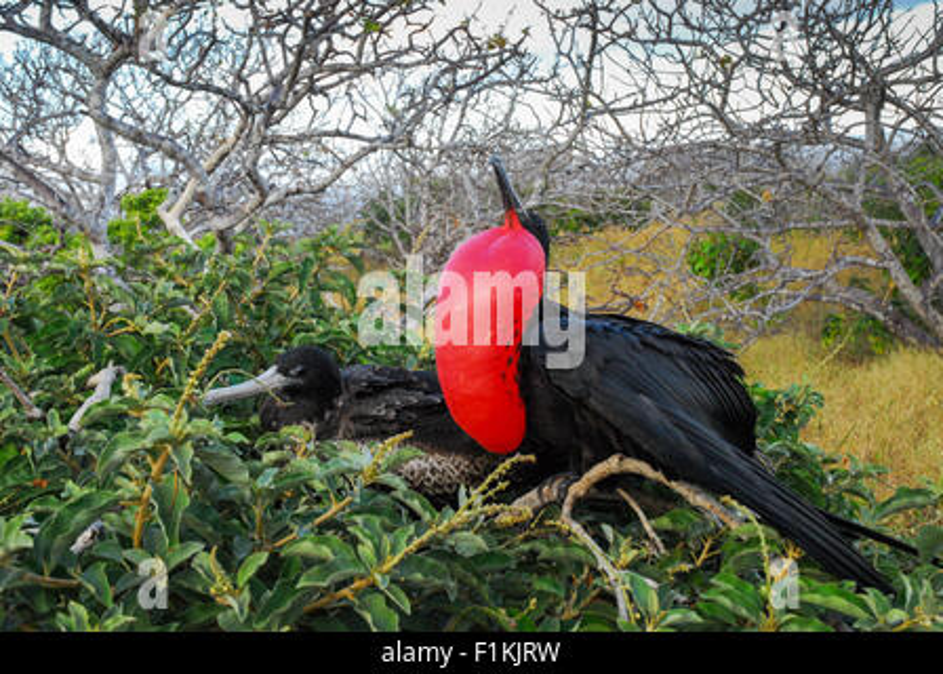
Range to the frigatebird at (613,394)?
approximately 102.9 centimetres
